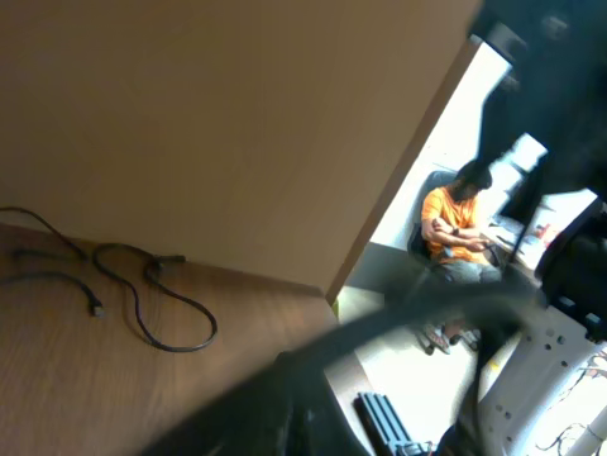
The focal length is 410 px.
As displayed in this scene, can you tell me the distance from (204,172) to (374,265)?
2.551 meters

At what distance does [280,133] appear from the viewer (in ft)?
2.631

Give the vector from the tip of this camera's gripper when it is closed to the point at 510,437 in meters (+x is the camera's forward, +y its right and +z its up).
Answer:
(0.329, 0.217, -0.185)

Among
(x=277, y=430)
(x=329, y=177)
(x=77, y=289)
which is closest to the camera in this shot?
(x=277, y=430)

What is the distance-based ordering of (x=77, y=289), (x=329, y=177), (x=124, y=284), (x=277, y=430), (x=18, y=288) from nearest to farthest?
1. (x=277, y=430)
2. (x=18, y=288)
3. (x=77, y=289)
4. (x=124, y=284)
5. (x=329, y=177)

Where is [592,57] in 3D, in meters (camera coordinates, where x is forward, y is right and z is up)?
(0.095, 0.067, 0.040)

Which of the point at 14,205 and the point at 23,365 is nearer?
the point at 23,365

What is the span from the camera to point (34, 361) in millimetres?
519

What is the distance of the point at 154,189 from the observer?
796 millimetres

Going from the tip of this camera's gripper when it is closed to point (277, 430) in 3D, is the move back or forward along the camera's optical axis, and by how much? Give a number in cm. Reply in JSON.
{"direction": "back", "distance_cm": 3.4}

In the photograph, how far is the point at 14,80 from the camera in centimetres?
65.5

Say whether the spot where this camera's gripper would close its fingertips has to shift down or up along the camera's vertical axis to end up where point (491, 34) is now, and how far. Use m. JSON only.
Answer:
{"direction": "up", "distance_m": 0.108}

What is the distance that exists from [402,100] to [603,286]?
1.917 ft

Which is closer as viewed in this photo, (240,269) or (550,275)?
(550,275)

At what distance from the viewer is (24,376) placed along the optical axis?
0.496m

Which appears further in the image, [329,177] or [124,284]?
[329,177]

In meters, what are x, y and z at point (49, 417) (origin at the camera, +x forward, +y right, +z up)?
(0.463, -0.289, -0.216)

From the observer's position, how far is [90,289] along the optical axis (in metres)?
0.682

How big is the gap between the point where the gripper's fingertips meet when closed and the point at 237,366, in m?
0.602

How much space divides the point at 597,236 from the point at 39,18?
0.786m

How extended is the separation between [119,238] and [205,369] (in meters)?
0.354

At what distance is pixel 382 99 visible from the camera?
819mm

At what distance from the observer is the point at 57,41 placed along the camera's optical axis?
2.110ft

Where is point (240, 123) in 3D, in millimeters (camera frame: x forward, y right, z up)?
(774, -118, 196)

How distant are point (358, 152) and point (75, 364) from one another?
2.058 feet

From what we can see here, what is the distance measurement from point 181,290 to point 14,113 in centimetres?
41.0

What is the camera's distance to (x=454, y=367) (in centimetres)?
264.1
